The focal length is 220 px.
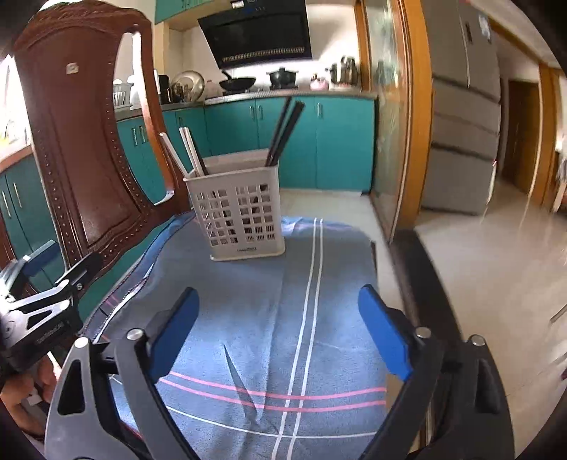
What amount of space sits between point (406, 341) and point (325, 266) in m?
0.261

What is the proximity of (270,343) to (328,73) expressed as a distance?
2032 mm

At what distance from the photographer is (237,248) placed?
361 mm

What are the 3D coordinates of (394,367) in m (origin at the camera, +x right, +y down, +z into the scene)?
(0.044, 0.054, 0.063)

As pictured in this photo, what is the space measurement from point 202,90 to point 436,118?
5.730 ft

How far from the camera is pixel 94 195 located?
245 millimetres

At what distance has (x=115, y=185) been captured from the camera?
285mm

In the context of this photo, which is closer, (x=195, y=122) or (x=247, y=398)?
(x=247, y=398)

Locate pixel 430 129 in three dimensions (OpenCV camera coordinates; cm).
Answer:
(79.6, -53.1, 86.1)

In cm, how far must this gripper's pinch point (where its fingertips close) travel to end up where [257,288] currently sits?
18.5

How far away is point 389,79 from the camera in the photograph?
91.6 centimetres

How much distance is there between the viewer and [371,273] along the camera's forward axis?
0.944 feet

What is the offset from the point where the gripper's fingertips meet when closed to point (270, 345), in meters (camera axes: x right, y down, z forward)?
(-0.012, 0.094, 0.092)

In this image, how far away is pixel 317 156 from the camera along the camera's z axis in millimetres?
1507

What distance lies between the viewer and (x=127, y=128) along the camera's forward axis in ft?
2.604

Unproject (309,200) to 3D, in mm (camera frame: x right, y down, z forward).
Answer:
(218, -216, 1578)

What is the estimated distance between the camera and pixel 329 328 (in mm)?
231

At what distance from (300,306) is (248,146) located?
4.937ft

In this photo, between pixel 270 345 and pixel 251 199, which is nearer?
pixel 270 345

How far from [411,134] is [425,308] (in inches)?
28.62

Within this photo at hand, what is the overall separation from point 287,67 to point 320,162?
0.985 m

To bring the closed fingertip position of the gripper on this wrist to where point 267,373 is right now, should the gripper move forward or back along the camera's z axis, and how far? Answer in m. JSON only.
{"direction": "forward", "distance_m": 0.060}

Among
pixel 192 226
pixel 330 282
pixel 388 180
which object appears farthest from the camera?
pixel 388 180

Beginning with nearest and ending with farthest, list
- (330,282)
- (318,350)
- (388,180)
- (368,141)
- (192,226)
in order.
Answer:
(318,350) → (330,282) → (192,226) → (388,180) → (368,141)

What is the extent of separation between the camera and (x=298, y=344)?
8.60 inches

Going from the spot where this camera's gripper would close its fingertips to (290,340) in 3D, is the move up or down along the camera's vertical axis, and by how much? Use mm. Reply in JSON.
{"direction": "down", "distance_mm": 89}

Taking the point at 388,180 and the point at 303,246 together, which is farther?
the point at 388,180
